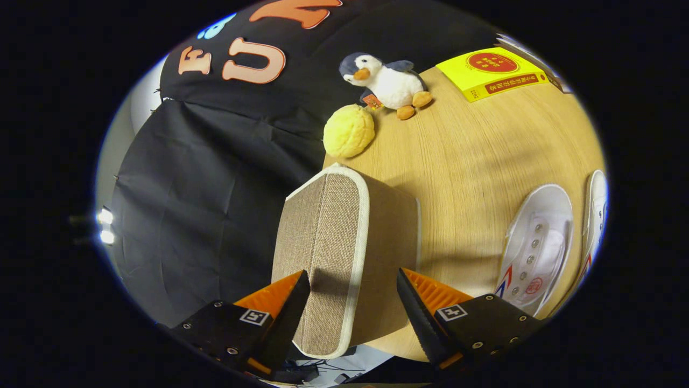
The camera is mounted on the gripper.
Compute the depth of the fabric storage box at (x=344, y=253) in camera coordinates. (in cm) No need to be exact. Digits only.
16

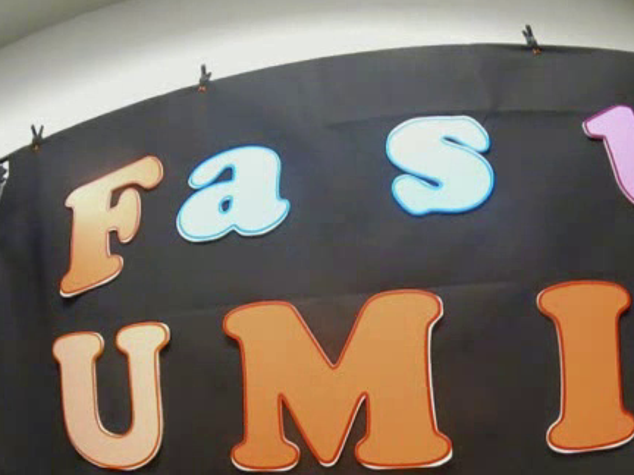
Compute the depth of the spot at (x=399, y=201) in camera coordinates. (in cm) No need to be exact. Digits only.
86

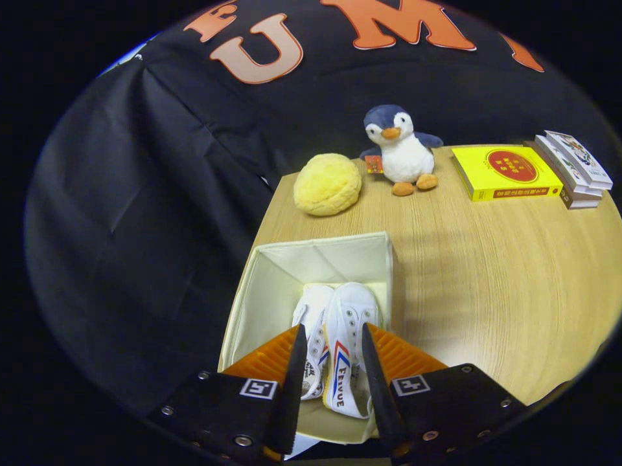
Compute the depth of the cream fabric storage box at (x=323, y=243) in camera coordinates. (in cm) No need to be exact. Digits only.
25

